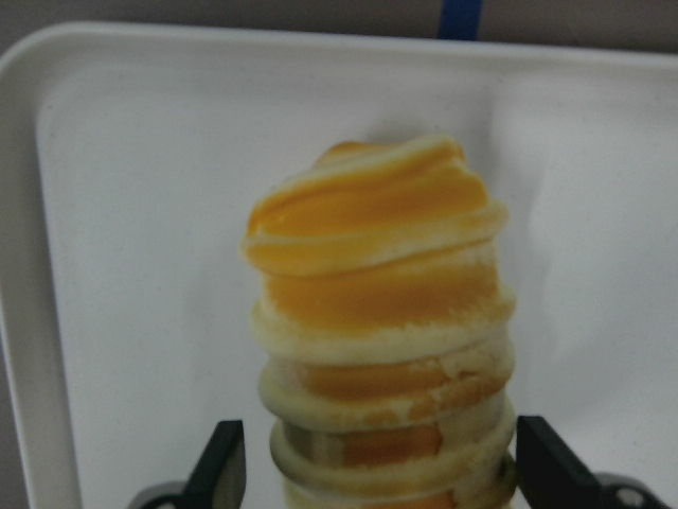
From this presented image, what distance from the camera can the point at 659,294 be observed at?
5.65 inches

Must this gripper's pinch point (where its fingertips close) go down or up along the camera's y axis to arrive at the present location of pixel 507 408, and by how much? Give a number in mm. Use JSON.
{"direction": "up", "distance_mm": 18}

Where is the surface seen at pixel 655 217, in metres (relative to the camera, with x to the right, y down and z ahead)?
(0.088, -0.011, 0.137)

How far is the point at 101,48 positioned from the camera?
0.416 ft

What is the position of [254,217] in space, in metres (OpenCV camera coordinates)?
(-0.020, -0.009, 0.115)

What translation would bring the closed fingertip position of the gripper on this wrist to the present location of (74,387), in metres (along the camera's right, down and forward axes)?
(-0.099, -0.015, 0.001)

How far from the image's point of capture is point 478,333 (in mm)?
109

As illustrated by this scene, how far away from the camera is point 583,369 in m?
0.152

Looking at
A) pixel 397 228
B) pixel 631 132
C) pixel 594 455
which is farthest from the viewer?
pixel 594 455

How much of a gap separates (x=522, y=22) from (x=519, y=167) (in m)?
0.037

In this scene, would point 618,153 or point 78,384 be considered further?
point 78,384

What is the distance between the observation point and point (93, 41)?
125mm

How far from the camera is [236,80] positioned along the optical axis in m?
0.130

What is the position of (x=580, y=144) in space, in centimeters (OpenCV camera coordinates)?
(6.4, -3.0, 13.2)

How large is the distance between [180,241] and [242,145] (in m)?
0.034

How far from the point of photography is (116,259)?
0.147 m

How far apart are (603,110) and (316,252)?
0.086 metres

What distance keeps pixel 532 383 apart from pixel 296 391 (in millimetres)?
82

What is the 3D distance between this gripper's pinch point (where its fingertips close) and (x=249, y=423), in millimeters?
42

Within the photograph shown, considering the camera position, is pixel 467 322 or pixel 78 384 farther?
pixel 78 384

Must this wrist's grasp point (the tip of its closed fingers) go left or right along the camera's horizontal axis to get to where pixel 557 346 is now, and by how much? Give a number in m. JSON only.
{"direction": "right", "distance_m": 0.054}

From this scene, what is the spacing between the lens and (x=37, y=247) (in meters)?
0.145

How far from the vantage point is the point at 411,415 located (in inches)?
4.24

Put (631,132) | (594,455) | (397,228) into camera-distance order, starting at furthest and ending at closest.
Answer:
(594,455) > (631,132) > (397,228)

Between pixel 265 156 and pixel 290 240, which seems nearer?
pixel 290 240

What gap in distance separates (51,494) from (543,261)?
0.177 m

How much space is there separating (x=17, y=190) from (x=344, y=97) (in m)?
0.095
